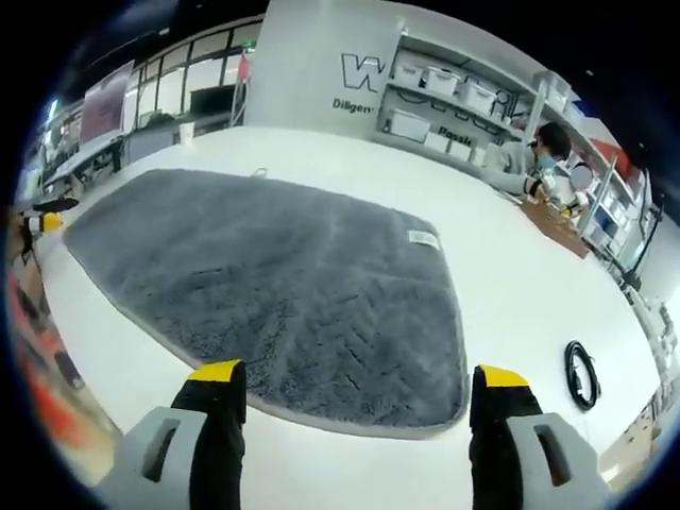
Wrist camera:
How far into the scene is point <336, 342>, counting from the camera? Answer in cm. Digits only.
16.6
Which is nearer in depth, point <226, 276> or point <444, 156>?
point <226, 276>
How far does the camera sit from point <441, 359>? Answer in cm. Digits only.
17.0
What's the distance between point <336, 342> and point <226, 276>? Answer in cm. Digits only.
11.8
Give me the depth of point <248, 91>. Answer in cm. Digits only.
192.1
Need the farther of point <276, 267> and point <260, 108> from the camera.
point <260, 108>
If you stretched a string from point <444, 156> straight to point <276, 267>, how long would it be? Answer in cm. Digits only.
229.8
Distance, point <248, 91> to point <260, 108>? Answer in cm. Digits only.
30.5
